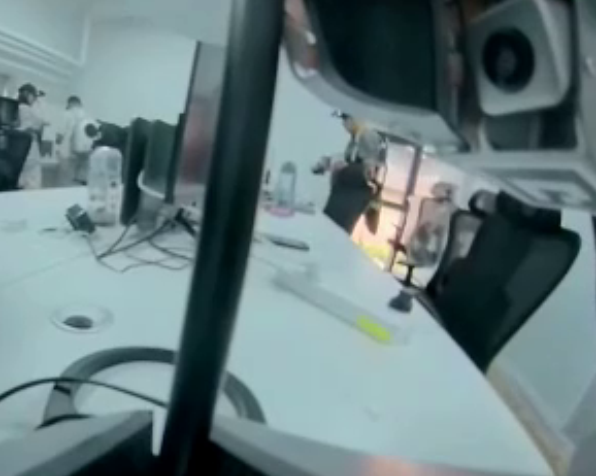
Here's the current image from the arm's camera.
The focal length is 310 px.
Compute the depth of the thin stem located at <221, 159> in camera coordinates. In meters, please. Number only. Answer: 0.068
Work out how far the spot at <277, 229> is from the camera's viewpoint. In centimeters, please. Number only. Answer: 114.1
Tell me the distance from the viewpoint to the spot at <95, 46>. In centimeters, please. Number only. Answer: 334.2
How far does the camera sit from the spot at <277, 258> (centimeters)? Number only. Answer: 73.4
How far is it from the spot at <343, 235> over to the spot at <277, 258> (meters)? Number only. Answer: 0.768
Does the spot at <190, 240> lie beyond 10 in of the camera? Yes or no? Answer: Yes.
